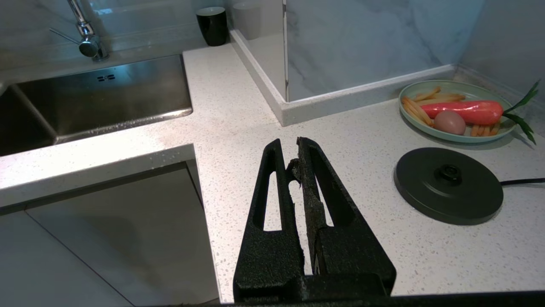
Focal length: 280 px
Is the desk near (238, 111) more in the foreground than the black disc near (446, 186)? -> no
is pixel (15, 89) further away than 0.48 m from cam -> yes
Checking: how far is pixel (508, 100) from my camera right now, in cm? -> approximately 50.2 cm
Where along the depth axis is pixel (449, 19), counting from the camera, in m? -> approximately 0.518 m
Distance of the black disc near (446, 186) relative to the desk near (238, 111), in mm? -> approximately 408 mm
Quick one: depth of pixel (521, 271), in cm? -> approximately 31.2 cm
